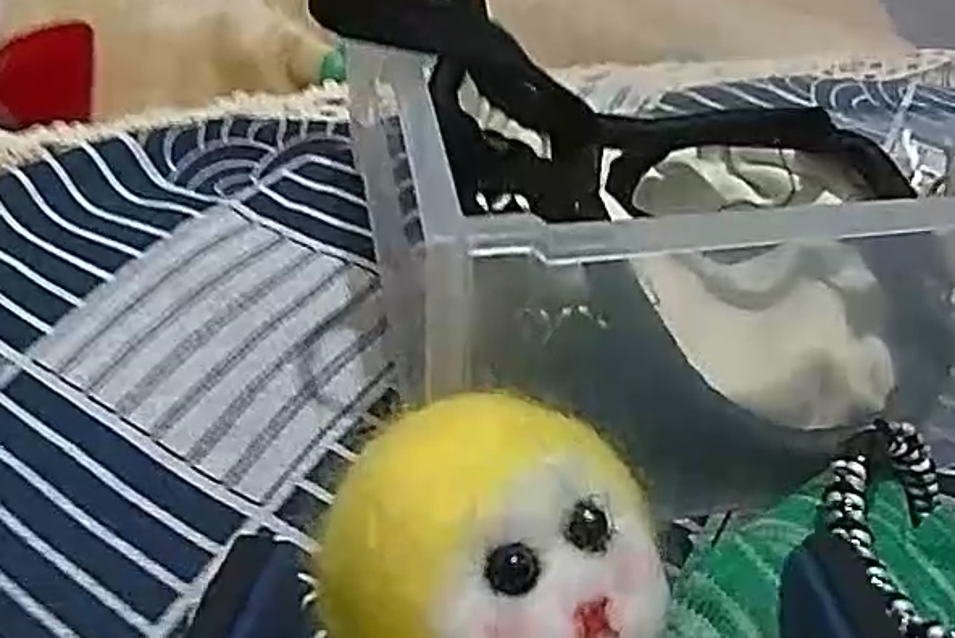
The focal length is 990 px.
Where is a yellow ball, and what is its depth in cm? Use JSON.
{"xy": [494, 590], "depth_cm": 11.1}
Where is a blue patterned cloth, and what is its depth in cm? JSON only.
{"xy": [0, 436], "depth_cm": 18.6}
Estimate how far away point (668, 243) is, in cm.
13.1
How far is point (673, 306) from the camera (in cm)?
13.8
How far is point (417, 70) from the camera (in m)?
0.156
